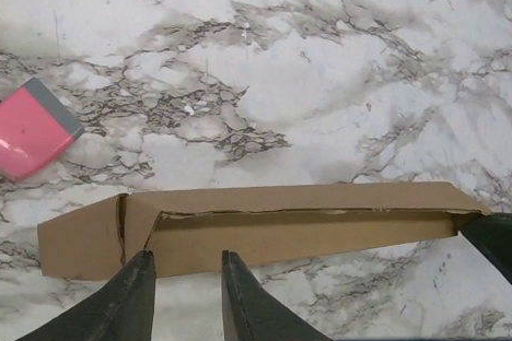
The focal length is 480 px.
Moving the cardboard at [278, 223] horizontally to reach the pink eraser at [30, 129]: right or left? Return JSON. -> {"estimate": "left"}
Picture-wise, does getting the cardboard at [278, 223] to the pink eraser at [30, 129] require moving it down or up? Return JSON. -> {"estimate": "up"}
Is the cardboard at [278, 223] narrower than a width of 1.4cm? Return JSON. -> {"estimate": false}
